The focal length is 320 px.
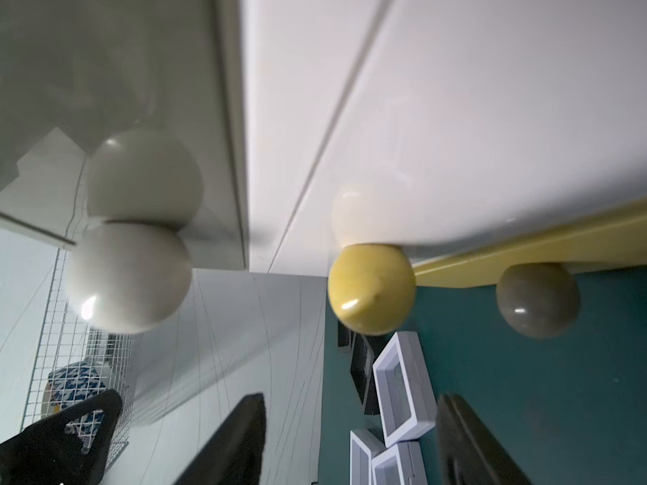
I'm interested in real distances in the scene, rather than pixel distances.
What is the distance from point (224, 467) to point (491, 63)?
8.2 cm

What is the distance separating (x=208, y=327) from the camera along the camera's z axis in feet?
2.107

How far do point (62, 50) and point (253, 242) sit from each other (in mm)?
76

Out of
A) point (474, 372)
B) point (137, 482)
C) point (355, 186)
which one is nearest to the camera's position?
point (355, 186)

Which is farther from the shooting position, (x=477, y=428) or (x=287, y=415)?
(x=287, y=415)

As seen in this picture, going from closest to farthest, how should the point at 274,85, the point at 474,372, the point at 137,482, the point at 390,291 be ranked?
the point at 274,85
the point at 390,291
the point at 474,372
the point at 137,482

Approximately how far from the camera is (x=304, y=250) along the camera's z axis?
4.76 inches

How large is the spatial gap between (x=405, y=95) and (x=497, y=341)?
0.609 feet

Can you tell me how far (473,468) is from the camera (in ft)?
0.227

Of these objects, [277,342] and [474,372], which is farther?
[277,342]

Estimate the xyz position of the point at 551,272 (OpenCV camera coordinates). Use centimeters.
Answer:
(8.1, 1.0, 11.0)

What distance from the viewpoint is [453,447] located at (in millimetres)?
80

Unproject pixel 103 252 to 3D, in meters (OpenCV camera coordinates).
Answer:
(-0.053, 0.002, 0.081)

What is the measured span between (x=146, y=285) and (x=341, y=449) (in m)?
0.446

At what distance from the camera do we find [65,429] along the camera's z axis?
26.5cm

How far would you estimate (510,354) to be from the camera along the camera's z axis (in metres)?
0.174

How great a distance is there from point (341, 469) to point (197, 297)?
1.281ft

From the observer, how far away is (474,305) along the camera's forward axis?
0.206m

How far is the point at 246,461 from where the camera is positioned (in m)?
0.083

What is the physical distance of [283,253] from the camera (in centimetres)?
12.5

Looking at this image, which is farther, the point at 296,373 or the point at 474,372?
the point at 296,373

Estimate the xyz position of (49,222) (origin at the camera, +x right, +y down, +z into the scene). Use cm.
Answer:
(-7.7, -0.5, 9.4)

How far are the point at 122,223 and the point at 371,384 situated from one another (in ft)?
1.009
